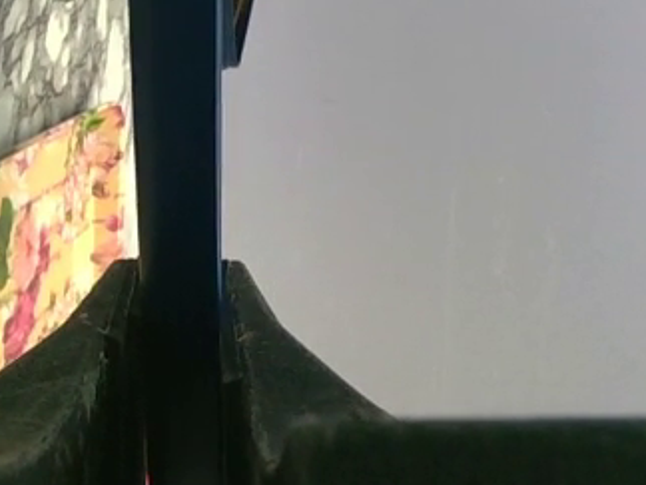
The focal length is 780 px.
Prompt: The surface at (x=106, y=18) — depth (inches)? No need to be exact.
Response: 16in.

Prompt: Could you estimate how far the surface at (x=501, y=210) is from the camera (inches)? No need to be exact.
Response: 28in.

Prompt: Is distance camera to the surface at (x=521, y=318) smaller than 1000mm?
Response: Yes.

